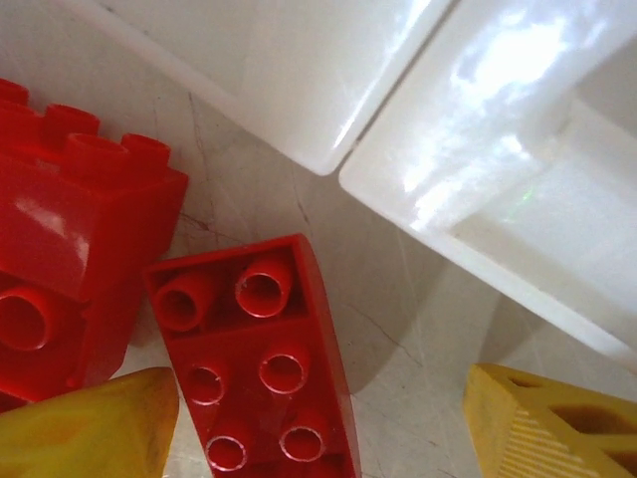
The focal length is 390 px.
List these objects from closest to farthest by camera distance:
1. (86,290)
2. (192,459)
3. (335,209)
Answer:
(86,290) < (335,209) < (192,459)

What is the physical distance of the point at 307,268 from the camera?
0.074 m

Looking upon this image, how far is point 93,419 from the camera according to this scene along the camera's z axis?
0.218 ft

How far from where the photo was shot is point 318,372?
0.249 ft

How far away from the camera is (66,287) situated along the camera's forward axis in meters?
0.062

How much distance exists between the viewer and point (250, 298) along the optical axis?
70mm

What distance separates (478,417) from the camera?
3.42 inches

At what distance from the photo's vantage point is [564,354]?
3.58 inches

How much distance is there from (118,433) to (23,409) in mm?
19

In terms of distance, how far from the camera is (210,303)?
7.5 centimetres

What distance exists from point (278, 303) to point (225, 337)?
0.045ft

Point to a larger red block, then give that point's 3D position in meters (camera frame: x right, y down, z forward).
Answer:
(60, 259), at (-0.040, 0.003, 0.061)

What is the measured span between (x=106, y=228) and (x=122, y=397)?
0.034 m

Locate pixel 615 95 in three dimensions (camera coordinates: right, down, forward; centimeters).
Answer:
(5.8, -2.8, 7.4)

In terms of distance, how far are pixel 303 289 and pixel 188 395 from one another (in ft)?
0.103

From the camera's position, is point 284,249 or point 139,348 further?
point 139,348

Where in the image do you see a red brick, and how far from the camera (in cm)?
(258,358), 7.6 cm

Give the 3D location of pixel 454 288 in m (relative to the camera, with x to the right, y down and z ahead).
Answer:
(0.032, 0.011, 0.089)

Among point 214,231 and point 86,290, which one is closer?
point 86,290
